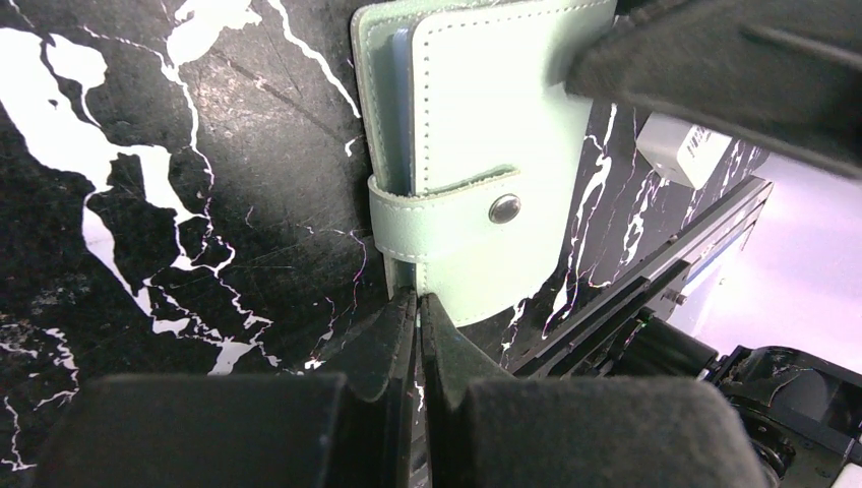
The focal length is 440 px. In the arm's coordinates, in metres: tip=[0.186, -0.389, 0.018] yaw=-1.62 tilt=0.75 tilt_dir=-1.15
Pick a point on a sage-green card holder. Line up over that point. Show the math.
Sage-green card holder: at (471, 202)
Going straight down, the gripper lands at: (400, 288)
Error right in the picture ≈ 0.011 m
Error up in the picture ≈ 0.039 m
Picture right, in the arm's axes = (cos(yaw), sin(yaw)) = (cos(-1.62), sin(-1.62)) = (-0.049, -0.999)
Picture up, in the arm's axes = (-sin(yaw), cos(yaw)) = (0.999, -0.049)
Move = error right × picture right + error up × picture up = 0.011 × (-0.049, -0.999) + 0.039 × (0.999, -0.049) = (0.038, -0.013) m
Goal = tip + move = (0.186, -0.389) + (0.038, -0.013) = (0.224, -0.402) m
Length of the move = √(0.038² + (-0.013)²) = 0.040 m
Lined up before moving (within 0.02 m)? 0.040 ≥ 0.02, so no
